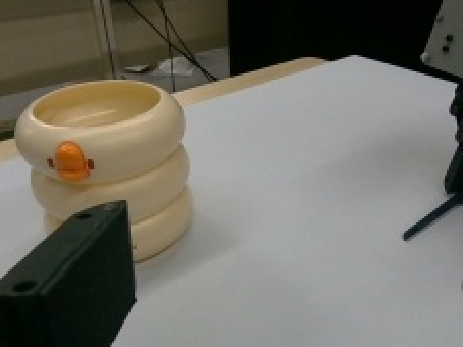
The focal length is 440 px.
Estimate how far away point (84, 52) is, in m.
1.565
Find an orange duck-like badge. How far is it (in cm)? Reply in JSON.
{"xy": [68, 162], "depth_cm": 23.9}
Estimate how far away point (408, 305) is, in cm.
27.0
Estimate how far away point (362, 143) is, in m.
0.451
